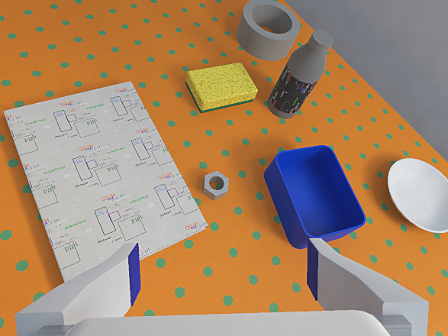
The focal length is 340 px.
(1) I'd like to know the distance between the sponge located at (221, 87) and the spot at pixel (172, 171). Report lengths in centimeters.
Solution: 16.0 cm
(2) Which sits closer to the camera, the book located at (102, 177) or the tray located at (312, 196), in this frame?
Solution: the book
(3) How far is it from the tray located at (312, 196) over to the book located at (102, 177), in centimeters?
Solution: 28.8 cm
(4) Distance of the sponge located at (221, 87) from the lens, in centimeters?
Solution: 51.5 cm
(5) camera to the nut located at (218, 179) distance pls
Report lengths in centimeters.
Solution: 46.0 cm
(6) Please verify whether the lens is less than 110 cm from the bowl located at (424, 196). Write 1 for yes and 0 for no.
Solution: 1
